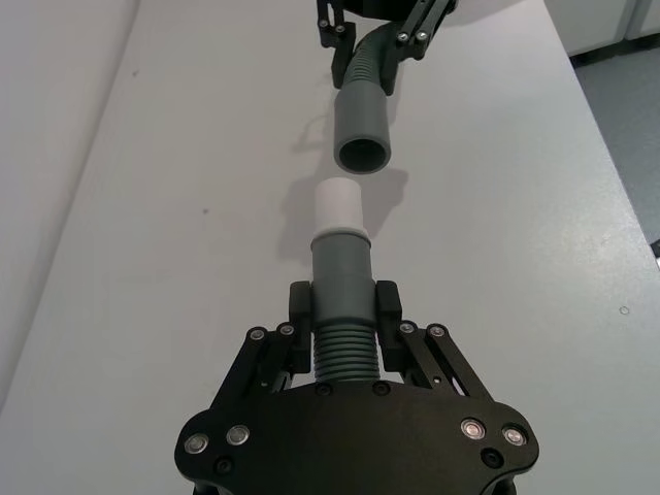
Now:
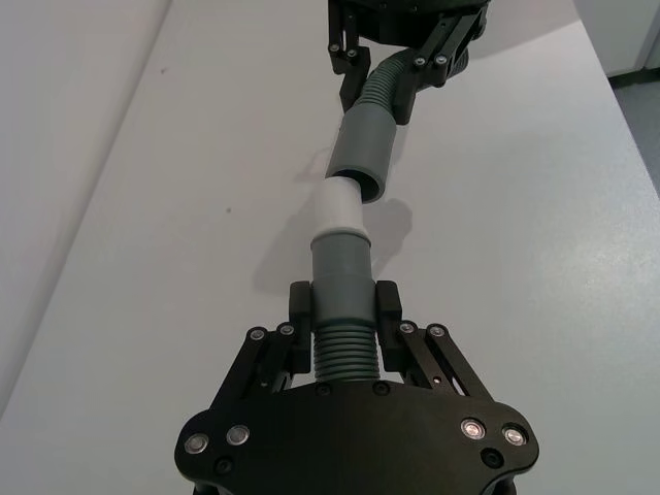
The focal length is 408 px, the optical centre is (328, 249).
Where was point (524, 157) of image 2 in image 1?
[490, 142]
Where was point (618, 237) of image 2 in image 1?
[581, 217]
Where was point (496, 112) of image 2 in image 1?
[463, 99]
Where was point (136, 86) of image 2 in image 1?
[108, 90]
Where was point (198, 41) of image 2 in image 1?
[168, 41]
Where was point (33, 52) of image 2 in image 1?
out of view
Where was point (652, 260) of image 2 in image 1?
[613, 237]
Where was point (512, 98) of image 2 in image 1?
[478, 83]
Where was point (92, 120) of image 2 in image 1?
[65, 128]
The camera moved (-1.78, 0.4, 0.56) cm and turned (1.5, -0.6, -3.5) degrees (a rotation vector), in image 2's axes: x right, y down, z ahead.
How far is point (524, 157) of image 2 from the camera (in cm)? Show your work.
Match in image 1: (490, 142)
Lens distortion: small
With the camera's turn undone = (490, 142) rotated by (-1.5, 0.6, 3.5) degrees = (500, 163)
Parallax in x = 500 - 524 = -24 px
Pixels from centre = 500 - 328 = 172 px
Depth = (focal length * move right - pixels from centre * move ahead) / parallax = (408 * (-1.78) - 172 * 0.56) / (-24) = (-726.24 - 96.32) / (-24) = -822.56 / (-24) = 34.3 cm
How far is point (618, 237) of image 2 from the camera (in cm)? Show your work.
Match in image 1: (581, 217)
Lens distortion: small
With the camera's turn undone = (581, 217) rotated by (-1.5, 0.6, 3.5) degrees = (588, 243)
Parallax in x = 588 - 618 = -30 px
Pixels from centre = 588 - 328 = 260 px
Depth = (focal length * move right - pixels from centre * move ahead) / parallax = (408 * (-1.78) - 260 * 0.56) / (-30) = (-726.24 - 145.6) / (-30) = -871.84 / (-30) = 29.1 cm
